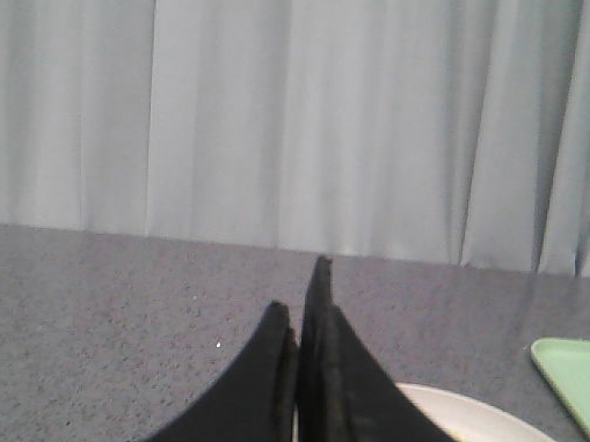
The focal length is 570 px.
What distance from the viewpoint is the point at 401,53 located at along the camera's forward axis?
722 millimetres

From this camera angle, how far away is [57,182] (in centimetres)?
78.2

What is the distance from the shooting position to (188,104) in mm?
749

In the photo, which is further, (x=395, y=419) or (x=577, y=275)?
(x=577, y=275)

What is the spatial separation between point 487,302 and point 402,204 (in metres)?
0.176

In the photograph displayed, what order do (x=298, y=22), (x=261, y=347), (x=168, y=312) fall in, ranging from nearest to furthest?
(x=261, y=347)
(x=168, y=312)
(x=298, y=22)

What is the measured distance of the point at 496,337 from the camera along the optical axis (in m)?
0.600

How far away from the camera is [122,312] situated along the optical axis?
1.914ft

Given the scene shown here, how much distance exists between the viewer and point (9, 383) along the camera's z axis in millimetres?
457

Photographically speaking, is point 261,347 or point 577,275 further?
point 577,275

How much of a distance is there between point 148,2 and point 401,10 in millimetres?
314

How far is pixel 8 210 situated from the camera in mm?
795

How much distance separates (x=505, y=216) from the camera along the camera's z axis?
0.775 metres

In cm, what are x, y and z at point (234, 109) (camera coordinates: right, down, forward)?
(-7.9, -14.7, 75.0)

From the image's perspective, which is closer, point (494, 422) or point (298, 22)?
point (494, 422)

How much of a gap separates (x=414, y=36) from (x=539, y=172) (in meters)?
0.249

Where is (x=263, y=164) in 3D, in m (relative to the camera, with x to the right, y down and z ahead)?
(-0.043, -0.077, 0.773)

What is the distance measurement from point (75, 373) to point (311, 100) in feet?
1.440

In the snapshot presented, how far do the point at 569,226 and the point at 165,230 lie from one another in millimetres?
561

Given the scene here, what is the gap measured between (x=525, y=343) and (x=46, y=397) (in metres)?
0.454

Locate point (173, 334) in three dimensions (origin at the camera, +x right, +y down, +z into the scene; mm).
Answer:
(-116, 109, 548)

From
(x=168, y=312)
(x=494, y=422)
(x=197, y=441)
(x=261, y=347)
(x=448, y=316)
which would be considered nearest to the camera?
(x=197, y=441)

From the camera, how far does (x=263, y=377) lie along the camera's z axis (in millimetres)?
89
